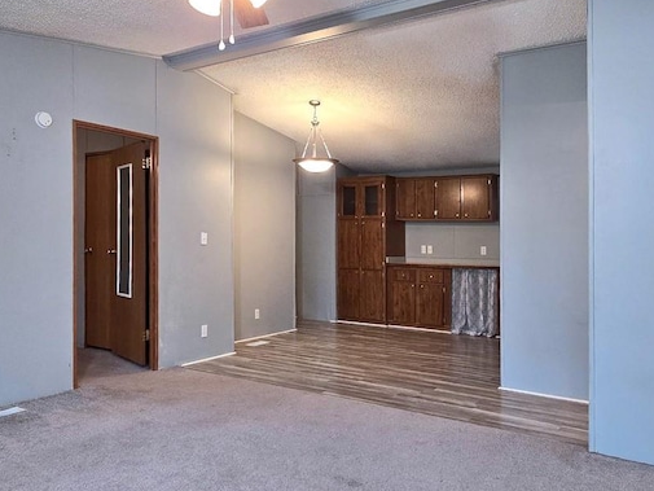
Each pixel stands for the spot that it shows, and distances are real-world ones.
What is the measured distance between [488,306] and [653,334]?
12.9 ft

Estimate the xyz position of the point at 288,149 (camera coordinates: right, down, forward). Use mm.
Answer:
(-535, -1322, 7246)

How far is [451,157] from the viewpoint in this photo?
7.18 m

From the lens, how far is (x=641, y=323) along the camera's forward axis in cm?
295

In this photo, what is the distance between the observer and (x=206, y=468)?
288 centimetres

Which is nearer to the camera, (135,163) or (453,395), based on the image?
(453,395)

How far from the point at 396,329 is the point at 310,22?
455cm

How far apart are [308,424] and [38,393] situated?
7.20 feet

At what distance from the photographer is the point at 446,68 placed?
15.3 feet

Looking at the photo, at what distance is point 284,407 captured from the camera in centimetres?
390

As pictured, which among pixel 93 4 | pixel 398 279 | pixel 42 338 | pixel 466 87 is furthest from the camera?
pixel 398 279

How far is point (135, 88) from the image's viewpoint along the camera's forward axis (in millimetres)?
4783

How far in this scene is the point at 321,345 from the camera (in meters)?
6.27

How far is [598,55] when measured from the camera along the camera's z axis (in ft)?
9.96

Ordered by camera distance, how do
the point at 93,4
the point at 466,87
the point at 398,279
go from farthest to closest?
1. the point at 398,279
2. the point at 466,87
3. the point at 93,4

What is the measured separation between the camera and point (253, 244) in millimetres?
6604

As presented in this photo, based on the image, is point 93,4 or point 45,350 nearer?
point 93,4

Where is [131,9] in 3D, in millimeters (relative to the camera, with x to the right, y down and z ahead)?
(-1367, -1648, 3655)

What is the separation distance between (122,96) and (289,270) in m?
3.31

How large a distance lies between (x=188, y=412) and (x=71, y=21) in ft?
9.68

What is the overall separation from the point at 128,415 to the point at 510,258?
3173 mm

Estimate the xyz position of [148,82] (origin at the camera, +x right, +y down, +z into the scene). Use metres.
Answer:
(-1.66, -1.52, 4.89)

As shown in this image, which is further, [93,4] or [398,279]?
[398,279]
